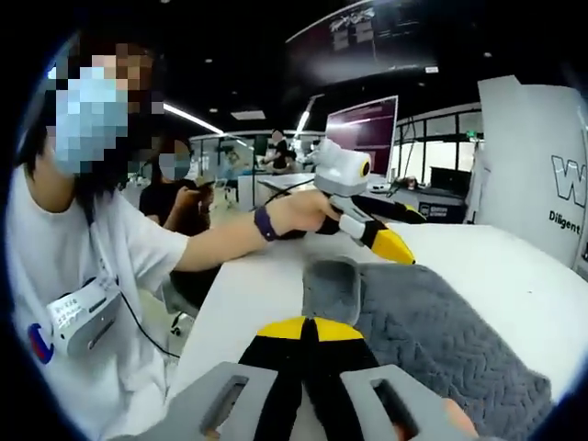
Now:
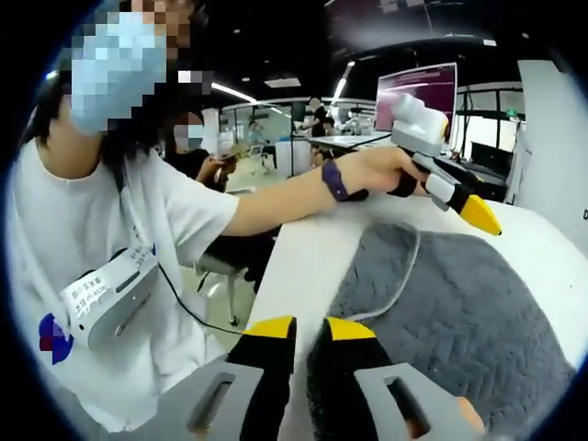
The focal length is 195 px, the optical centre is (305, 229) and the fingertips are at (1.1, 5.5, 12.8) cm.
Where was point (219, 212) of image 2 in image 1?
[171, 249]
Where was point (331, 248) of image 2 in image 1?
[269, 284]
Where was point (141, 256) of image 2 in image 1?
[107, 285]
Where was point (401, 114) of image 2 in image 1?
[321, 159]
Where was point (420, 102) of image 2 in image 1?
[337, 146]
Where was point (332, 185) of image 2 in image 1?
[262, 228]
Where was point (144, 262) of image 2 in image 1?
[110, 290]
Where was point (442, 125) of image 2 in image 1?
[360, 165]
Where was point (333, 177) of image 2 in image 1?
[264, 221]
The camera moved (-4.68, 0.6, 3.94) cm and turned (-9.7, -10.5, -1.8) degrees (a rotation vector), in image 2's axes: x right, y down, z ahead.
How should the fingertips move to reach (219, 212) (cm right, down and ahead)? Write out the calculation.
Match in image 1: (171, 249)
Lens distortion: too large to triangulate
Depth by eye ≈ 30.3 cm
Right of the camera ≈ -14.4 cm
Down from the camera ≈ -2.9 cm
Offset = (right, down, depth) − fingertips = (-14.4, -2.9, 30.3) − (1.1, 5.5, 12.8) = (-15.5, -8.4, 17.5) cm
If I closed now, would that point be between the fingertips? no
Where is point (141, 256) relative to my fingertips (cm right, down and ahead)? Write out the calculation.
Match in image 1: (107, 285)
Lens distortion: too large to triangulate
Depth by eye ≈ 16.2 cm
Right of the camera ≈ -18.6 cm
Down from the camera ≈ 3.1 cm
Offset = (right, down, depth) − fingertips = (-18.6, 3.1, 16.2) − (1.1, 5.5, 12.8) = (-19.7, -2.4, 3.4) cm
If I closed now, would that point be between the fingertips? no
